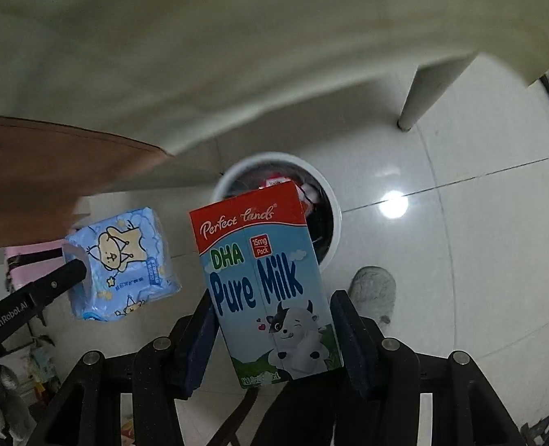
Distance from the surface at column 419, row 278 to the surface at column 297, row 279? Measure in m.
0.62 metres
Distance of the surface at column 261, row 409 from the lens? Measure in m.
0.76 metres
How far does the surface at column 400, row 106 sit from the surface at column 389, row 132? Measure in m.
0.08 metres
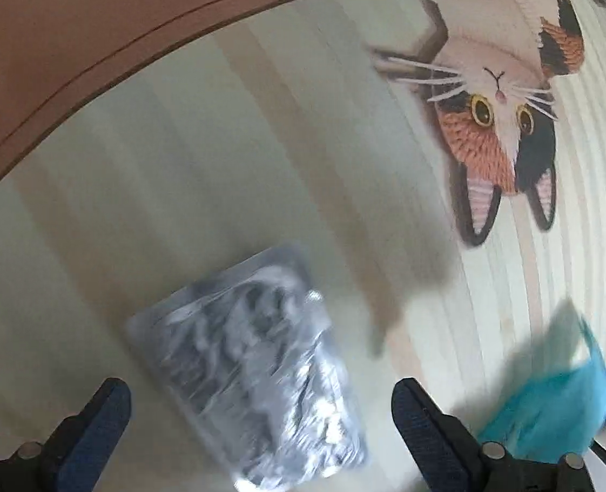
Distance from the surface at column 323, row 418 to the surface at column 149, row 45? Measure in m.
0.16 metres
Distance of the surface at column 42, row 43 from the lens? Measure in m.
0.08 metres
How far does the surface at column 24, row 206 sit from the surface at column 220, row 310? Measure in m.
0.08 metres
